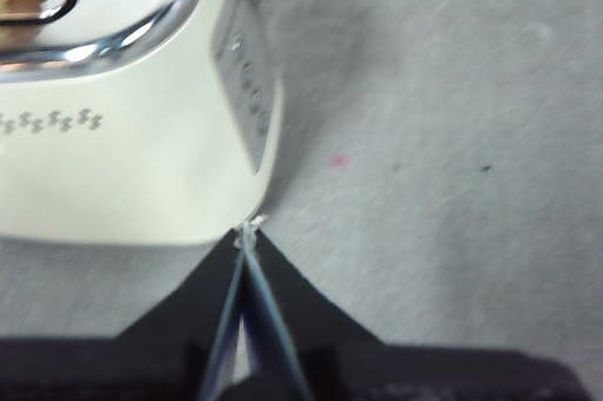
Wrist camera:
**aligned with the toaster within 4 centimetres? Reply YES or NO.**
NO

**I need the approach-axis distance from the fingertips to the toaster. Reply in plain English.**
9.6 centimetres ahead.

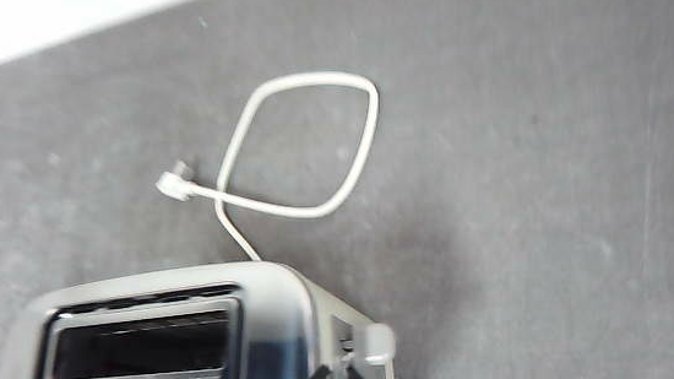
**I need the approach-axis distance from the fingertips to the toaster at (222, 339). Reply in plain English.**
21.1 centimetres ahead.

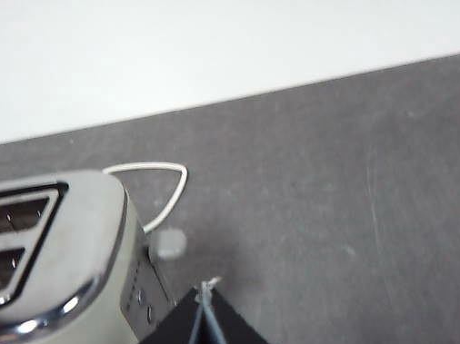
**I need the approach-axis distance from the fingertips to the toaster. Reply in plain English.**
9.6 centimetres ahead.

